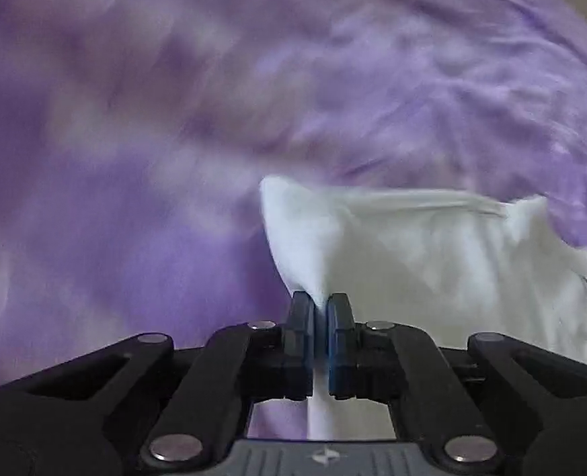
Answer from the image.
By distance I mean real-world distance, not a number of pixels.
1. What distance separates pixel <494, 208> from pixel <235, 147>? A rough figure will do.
18 cm
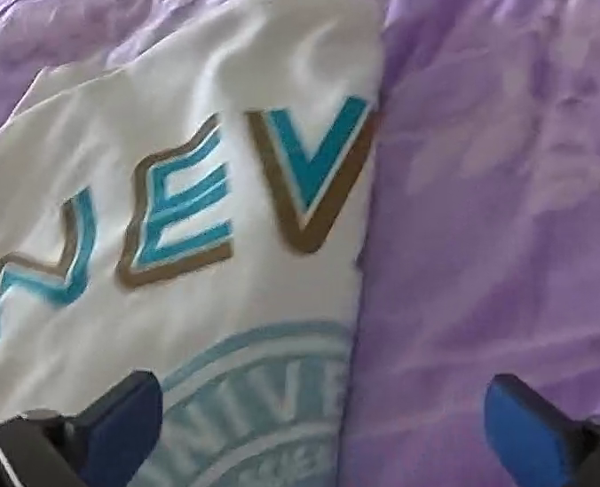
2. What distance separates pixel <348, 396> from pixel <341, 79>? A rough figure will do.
15 cm
